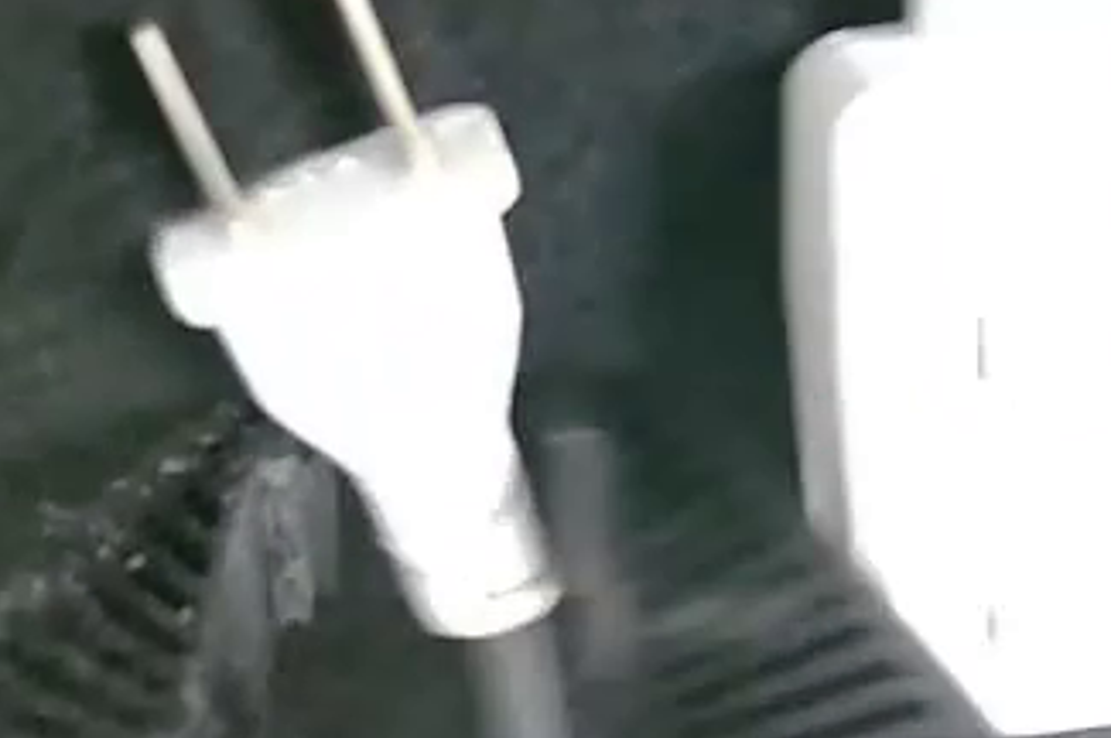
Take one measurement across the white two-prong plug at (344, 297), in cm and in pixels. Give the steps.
Physical size ≈ 2.3 cm
Edges: (177, 313), (514, 281)
Size in the image = √((514 - 177)² + (313 - 281)²) = 339 px
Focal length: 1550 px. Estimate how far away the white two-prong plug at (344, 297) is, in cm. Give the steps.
Depth = focal length · physical size / size in the image = 1550 · 2.3 / 339 = 10.5 cm
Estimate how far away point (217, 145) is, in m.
0.110
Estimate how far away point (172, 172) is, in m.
0.110
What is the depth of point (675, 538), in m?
0.104
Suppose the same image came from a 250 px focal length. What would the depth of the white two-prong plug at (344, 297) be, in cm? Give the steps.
Depth = focal length · physical size / size in the image = 250 · 2.3 / 339 = 1.7 cm
